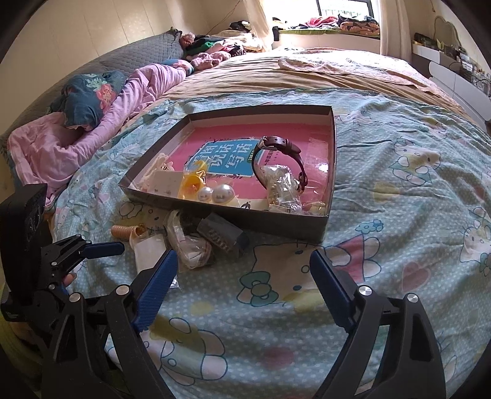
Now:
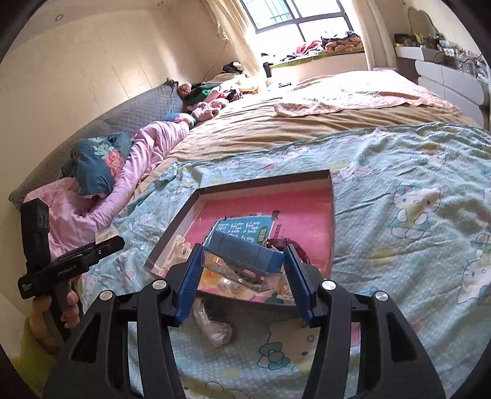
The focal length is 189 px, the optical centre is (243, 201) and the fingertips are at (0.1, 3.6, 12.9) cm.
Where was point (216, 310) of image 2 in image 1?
[193, 224]
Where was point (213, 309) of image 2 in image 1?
[190, 222]
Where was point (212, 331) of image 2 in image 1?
[187, 249]
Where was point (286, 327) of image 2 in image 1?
[276, 252]
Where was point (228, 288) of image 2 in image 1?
[210, 197]
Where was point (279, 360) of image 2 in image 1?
[265, 295]
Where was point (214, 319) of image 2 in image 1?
[191, 234]
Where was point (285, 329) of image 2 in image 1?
[275, 255]
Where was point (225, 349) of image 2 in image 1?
[198, 275]
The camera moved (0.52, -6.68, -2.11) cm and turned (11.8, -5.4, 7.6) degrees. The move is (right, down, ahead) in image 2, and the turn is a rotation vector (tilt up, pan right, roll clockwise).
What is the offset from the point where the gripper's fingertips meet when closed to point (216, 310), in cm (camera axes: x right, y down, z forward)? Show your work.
In image 1: (193, 224)
Lens distortion: too large to triangulate
Depth ≈ 20.7 cm
Right of the camera ≈ -3.4 cm
Down from the camera ≈ 13.6 cm
From the fingertips = (right, down, depth) − fingertips = (-3.4, 13.6, 20.7) − (0.1, 3.6, 12.9) = (-3.5, 10.0, 7.8) cm
Is that point where the fingertips would close? no
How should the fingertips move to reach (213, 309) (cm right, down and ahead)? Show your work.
In image 1: (190, 222)
Lens distortion: too large to triangulate
Depth ≈ 20.8 cm
Right of the camera ≈ -3.8 cm
Down from the camera ≈ 13.5 cm
From the fingertips = (right, down, depth) − fingertips = (-3.8, 13.5, 20.8) − (0.1, 3.6, 12.9) = (-3.9, 9.9, 7.9) cm
Is that point where the fingertips would close? no
